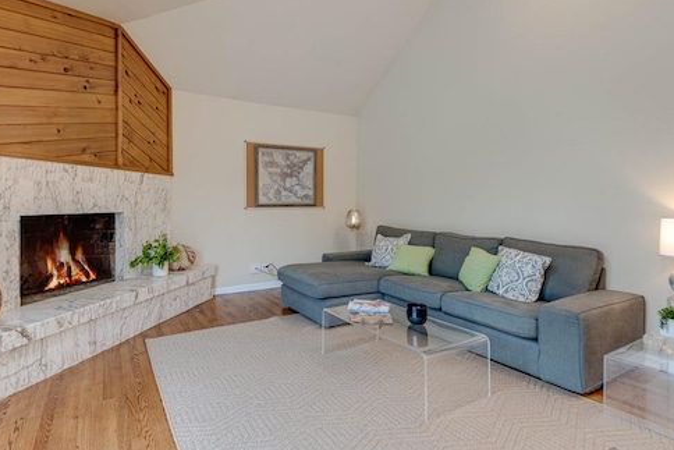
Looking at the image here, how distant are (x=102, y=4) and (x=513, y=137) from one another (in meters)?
3.78

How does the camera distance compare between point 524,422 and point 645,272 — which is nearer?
point 524,422

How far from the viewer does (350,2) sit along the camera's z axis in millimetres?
4056

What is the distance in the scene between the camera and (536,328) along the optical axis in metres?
2.83

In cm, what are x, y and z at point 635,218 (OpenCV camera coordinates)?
(215, -6, 317)

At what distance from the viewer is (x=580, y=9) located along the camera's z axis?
3336 mm

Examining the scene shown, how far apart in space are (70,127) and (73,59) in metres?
0.57

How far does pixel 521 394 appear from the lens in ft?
8.71

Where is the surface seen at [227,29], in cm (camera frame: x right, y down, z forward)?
(-112, -199, 393)

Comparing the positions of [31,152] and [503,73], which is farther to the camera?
[503,73]

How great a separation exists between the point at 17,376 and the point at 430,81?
15.0 feet

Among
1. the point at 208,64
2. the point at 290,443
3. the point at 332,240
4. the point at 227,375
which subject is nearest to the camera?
the point at 290,443

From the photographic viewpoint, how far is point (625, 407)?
2.52 metres

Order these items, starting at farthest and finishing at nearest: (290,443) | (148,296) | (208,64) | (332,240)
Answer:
(332,240) > (208,64) > (148,296) > (290,443)

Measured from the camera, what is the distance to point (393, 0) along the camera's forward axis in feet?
13.8

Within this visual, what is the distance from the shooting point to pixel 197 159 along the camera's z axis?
184 inches

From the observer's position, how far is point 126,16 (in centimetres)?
334

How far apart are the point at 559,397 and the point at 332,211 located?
369cm

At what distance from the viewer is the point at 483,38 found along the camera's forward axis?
13.3 ft

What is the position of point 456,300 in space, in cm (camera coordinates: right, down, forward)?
(91, 58, 332)

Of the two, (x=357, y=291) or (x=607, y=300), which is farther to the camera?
(x=357, y=291)

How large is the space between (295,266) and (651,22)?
3.44 metres

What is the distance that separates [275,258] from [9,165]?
3218 mm
